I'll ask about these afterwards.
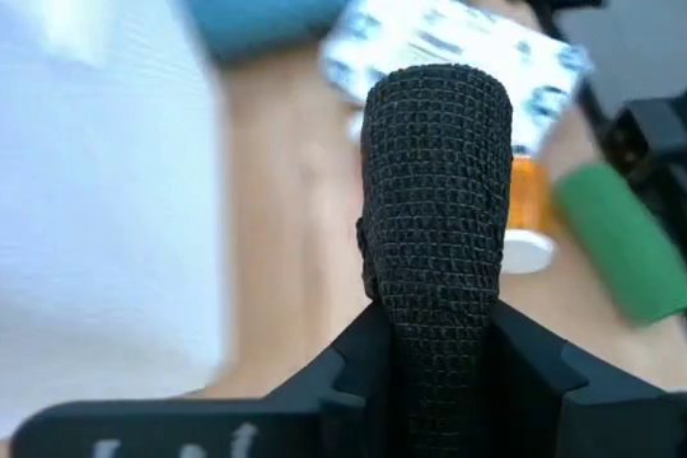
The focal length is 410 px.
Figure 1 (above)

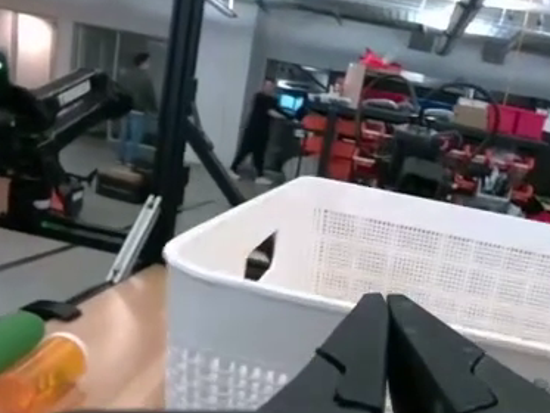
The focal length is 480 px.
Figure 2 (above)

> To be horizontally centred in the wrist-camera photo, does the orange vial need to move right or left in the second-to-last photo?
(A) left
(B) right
A
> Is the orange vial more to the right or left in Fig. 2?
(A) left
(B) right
A
